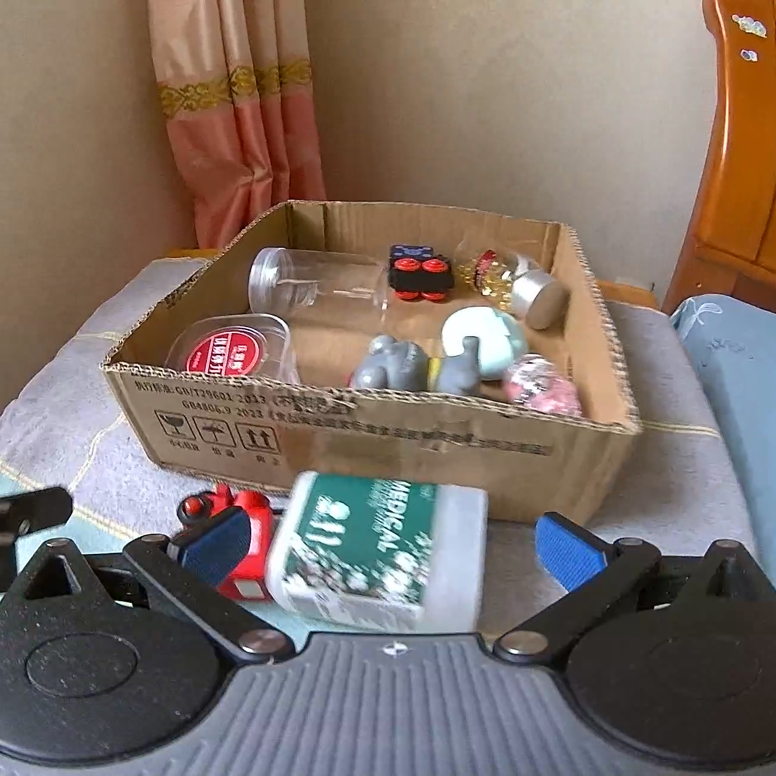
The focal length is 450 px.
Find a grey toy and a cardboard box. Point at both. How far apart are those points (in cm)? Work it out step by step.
Grey toy: at (398, 365), depth ≈ 22.2 cm
Cardboard box: at (255, 432), depth ≈ 19.7 cm
Difference across the image ≈ 7.3 cm
Depth difference = 22.2 - 19.7 = 2.5 cm
Total distance = √(difference across the image² + depth difference²) = √(7.3² + 2.5²) = 7.7 cm
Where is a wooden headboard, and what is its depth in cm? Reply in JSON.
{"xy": [750, 222], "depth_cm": 50.1}
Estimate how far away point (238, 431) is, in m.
0.20
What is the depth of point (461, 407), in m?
0.17
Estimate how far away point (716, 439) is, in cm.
25.7
